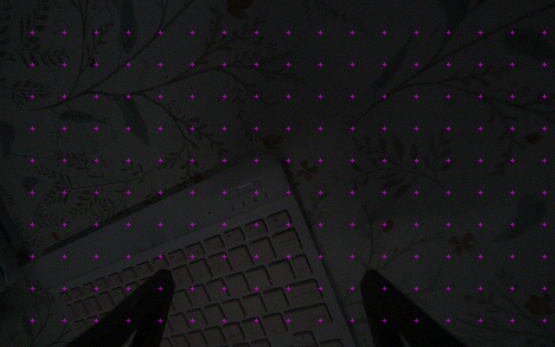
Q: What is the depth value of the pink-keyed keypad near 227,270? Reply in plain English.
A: That's 14.0 centimetres.
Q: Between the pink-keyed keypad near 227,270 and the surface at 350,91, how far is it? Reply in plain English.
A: Straight line: 13.4 centimetres.
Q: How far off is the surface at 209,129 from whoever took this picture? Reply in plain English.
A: Roughly 12.6 centimetres from the viewpoint.
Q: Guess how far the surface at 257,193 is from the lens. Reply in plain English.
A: Close to 12.6 centimetres.
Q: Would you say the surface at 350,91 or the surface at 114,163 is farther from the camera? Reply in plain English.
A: The more distant is the surface at 114,163.
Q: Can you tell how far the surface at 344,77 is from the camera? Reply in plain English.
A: Around 10.5 centimetres.
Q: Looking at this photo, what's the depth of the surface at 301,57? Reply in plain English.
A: Looks like 10.8 centimetres.
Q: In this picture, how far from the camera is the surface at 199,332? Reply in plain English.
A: About 15.5 centimetres.
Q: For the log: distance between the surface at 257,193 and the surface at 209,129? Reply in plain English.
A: That's roughly 4.9 centimetres.
